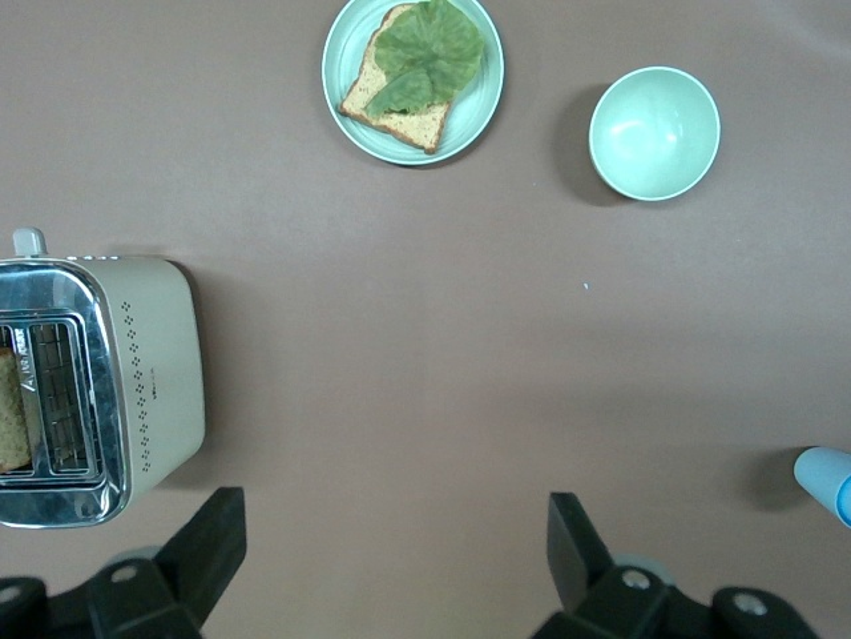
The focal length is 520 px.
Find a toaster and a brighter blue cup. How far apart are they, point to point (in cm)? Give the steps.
Toaster: pixel (101, 385), depth ≈ 46.0 cm
Brighter blue cup: pixel (822, 469), depth ≈ 58.0 cm
Difference across the image ≈ 75.0 cm
Depth difference = 58.0 - 46.0 = 12.0 cm
Total distance = √(difference across the image² + depth difference²) = √(75.0² + 12.0²) = 76.0 cm
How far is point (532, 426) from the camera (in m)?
0.63
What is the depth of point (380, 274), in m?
0.61
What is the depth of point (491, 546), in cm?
65.7
